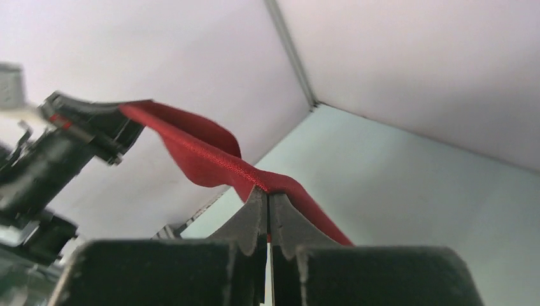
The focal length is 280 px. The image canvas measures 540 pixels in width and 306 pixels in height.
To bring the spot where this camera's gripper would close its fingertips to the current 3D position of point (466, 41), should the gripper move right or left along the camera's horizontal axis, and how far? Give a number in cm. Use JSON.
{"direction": "right", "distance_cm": 37.1}

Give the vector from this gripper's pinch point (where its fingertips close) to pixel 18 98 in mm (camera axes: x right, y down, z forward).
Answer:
(-270, -75, 142)

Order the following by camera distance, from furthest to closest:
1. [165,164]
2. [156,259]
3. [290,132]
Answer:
[290,132]
[165,164]
[156,259]

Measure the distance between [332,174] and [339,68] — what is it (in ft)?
1.102

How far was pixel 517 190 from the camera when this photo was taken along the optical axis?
58.0 cm

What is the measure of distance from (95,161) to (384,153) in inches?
32.63

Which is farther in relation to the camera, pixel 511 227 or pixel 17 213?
pixel 511 227

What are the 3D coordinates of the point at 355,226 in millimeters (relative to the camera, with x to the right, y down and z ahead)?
(206, 182, 679)

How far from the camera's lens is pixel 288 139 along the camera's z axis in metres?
1.024

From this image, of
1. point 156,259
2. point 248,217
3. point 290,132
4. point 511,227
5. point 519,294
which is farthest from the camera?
point 290,132

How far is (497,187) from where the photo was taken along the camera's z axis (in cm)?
60.0

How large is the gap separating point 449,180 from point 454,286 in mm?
750

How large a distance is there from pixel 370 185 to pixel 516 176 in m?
0.310

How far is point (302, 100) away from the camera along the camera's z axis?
1.113 m

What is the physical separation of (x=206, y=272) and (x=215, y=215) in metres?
0.917

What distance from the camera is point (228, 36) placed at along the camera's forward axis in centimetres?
85.1

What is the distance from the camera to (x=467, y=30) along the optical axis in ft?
1.660

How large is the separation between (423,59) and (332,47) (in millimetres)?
286

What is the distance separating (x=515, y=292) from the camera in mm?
474

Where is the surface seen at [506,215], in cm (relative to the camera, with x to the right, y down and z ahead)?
(48.1, 12.7, 55.8)

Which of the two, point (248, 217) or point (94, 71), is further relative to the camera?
point (94, 71)

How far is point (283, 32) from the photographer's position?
0.934 metres

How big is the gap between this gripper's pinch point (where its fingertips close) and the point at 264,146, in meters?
0.945

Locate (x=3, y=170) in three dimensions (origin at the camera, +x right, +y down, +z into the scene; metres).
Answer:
(-0.317, 0.020, 0.321)

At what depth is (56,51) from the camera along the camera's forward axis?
25.10 inches

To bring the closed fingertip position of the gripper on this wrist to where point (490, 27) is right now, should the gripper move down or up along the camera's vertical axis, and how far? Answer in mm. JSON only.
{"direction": "up", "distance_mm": 235}
